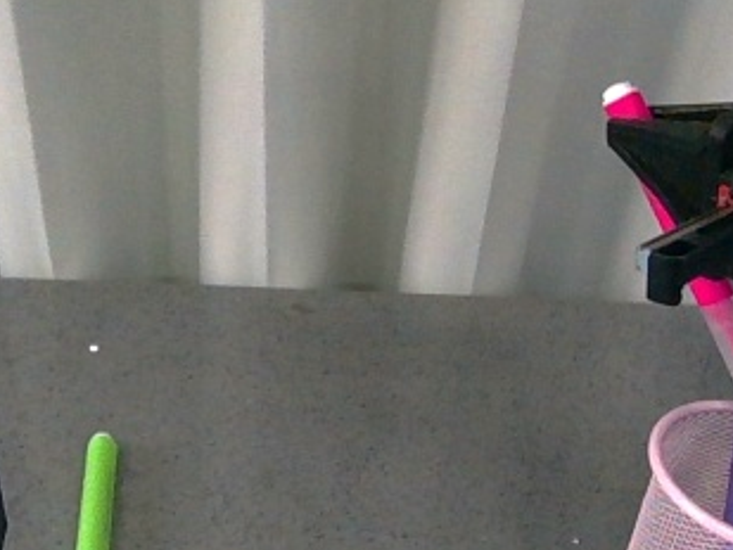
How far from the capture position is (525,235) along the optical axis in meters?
0.689

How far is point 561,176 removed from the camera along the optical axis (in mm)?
682

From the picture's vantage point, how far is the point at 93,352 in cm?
59.0

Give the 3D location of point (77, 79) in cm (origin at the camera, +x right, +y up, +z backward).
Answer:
(-18.6, 12.6, -59.9)

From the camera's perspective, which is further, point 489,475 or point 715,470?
point 489,475

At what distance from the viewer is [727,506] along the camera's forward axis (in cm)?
41.9

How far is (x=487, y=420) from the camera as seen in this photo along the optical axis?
0.565 meters

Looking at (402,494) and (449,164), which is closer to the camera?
(402,494)

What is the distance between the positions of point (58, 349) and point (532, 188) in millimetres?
334

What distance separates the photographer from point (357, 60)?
2.013 ft

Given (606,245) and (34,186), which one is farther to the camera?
(606,245)

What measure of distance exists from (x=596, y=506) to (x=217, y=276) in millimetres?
309

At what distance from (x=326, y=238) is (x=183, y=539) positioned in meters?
0.269

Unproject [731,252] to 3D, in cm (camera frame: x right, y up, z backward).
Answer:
(11.2, 0.7, -30.2)

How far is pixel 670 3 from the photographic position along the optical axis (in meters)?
0.630

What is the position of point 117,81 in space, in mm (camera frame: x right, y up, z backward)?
(-167, 129, -625)

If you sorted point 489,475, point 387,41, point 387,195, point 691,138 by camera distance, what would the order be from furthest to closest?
point 387,195 > point 387,41 > point 489,475 > point 691,138

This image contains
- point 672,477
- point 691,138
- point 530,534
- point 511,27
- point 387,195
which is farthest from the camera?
point 387,195

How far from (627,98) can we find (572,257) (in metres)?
0.393

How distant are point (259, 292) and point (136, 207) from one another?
111mm

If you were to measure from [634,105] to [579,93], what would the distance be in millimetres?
314

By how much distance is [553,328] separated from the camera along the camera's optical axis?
66.2cm

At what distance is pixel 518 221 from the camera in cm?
66.9
